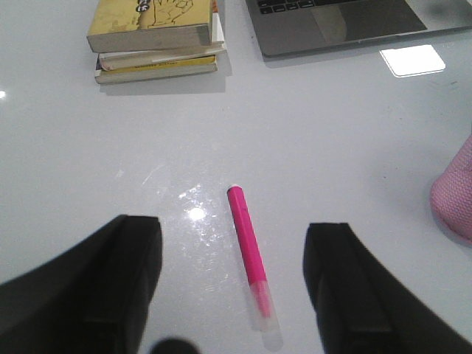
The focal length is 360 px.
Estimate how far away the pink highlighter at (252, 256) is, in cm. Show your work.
Real size ~ 12.7 cm
Opposite edges: (234, 184), (270, 329)
Size in the image = sqrt((270 - 234)**2 + (329 - 184)**2) = 149 px
Depth = focal length * real size / size in the image = 360 * 12.7 / 149 = 30.7 cm
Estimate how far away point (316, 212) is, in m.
0.341
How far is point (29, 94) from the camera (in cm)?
46.4
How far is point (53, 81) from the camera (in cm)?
47.6
